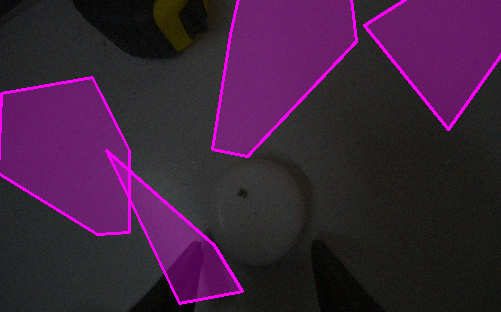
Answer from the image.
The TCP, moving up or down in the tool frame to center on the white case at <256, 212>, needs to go 0.8 in up.
